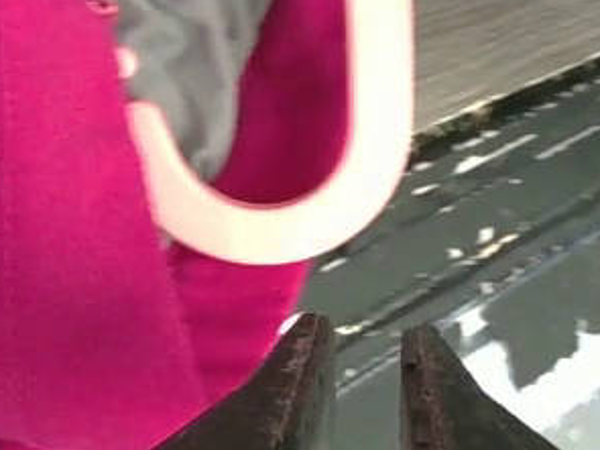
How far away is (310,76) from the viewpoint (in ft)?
0.78

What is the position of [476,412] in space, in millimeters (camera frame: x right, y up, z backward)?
(21, -22, -100)

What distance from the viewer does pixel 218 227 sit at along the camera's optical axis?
8.94 inches

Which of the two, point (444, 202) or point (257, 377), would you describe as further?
point (444, 202)

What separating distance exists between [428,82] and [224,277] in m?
0.11

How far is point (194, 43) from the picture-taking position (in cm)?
23.4

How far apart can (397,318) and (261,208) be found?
0.333 feet

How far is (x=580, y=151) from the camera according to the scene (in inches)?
13.95

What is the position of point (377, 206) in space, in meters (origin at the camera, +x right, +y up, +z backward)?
(0.021, 0.005, -0.234)

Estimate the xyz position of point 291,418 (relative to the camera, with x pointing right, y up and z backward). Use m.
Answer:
(-0.001, -0.022, -0.100)

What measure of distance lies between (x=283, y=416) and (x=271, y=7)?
16.7 centimetres

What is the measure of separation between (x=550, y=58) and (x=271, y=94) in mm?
143

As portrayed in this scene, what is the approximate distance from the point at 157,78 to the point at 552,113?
178 millimetres

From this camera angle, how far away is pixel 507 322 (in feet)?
1.12

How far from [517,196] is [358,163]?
12.9cm

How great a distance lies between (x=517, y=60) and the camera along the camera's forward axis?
1.085ft

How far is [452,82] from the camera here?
0.32 meters

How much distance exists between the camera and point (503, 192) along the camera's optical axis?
0.33 metres

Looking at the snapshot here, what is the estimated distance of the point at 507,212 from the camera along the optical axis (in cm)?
33.6
